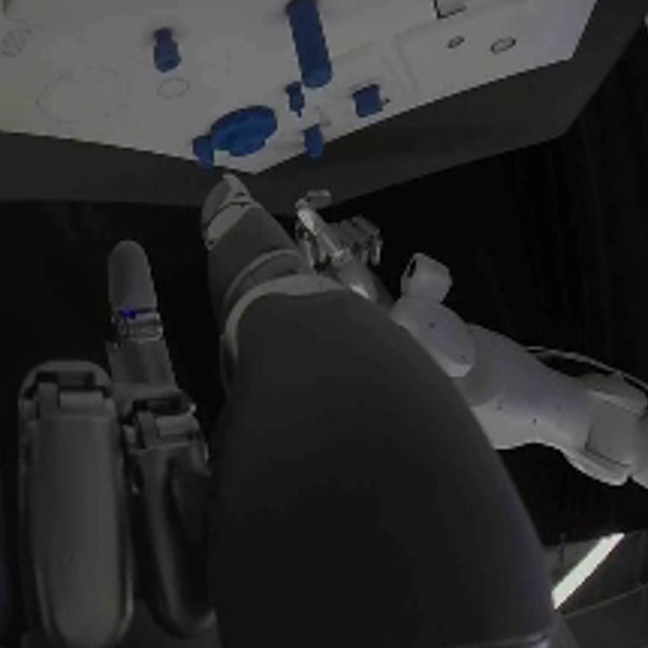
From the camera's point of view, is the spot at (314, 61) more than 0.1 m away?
Yep.
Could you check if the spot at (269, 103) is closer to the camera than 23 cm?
Nope.
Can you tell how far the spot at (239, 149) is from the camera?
Somewhere near 35 cm.
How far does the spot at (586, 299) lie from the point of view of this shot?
145 cm or so.
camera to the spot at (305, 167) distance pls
That's 56 cm.
